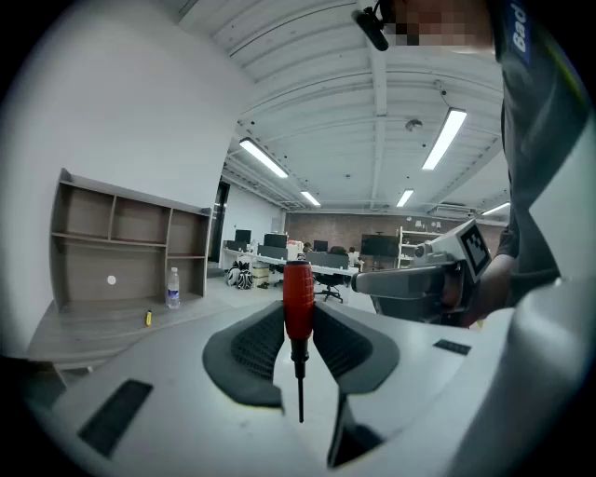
(1) Pick the nearer of pixel column 283, row 241 and pixel column 284, row 187.
Solution: pixel column 283, row 241
(2) Say the depth of pixel column 412, row 171. [meters]
Solution: 2.33m
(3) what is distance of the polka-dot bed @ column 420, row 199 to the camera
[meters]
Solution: no polka-dot bed in this image
(4) Checking: how far is the screwdriver @ column 298, row 318 from pixel column 239, row 139? [meters]
Solution: 2.55m
